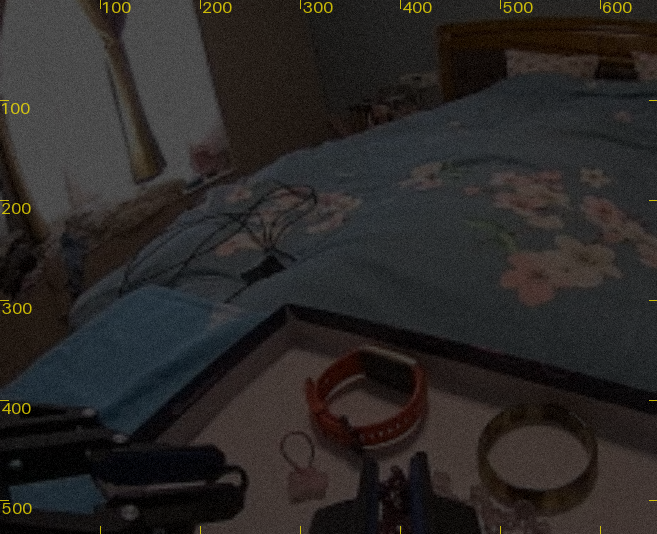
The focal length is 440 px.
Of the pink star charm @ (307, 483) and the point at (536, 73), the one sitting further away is the point at (536, 73).
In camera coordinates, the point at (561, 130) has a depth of one hundred centimetres.
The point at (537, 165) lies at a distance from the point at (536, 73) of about one hundred twenty-six centimetres.
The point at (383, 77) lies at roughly two hundred fifty-two centimetres from the camera.
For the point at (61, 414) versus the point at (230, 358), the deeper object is the point at (230, 358).
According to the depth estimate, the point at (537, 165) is seventy-two centimetres from the camera.
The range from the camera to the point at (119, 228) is two hundred three centimetres.
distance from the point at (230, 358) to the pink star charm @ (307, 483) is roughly eleven centimetres
